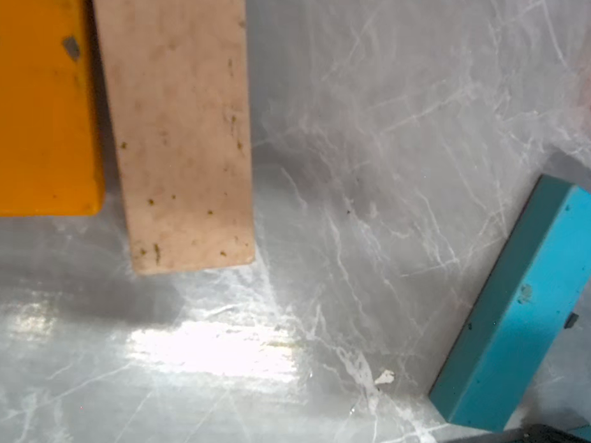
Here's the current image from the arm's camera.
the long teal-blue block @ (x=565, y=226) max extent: 8.8 centimetres
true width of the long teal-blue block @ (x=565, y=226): 3.3 centimetres
